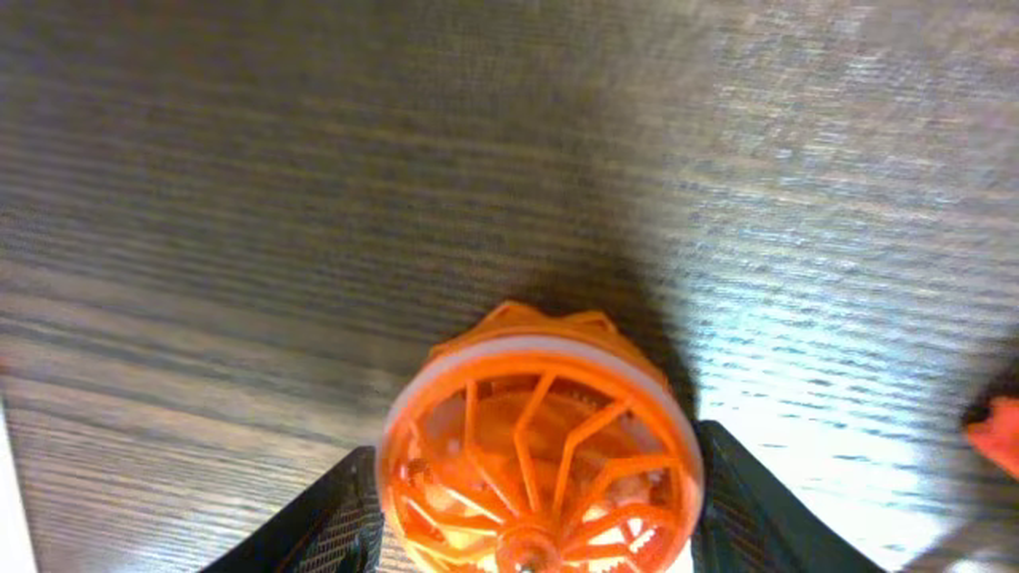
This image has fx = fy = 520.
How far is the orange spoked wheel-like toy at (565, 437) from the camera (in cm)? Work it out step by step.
Real size ≈ 5.0 cm
Edges: (384, 437), (693, 437)
Size in the image = 693 - 384 = 309 px
Depth = focal length · real size / size in the image = 520 · 5.0 / 309 = 8.4 cm
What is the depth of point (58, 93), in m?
0.094
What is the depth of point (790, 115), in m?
0.082
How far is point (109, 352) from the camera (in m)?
0.110
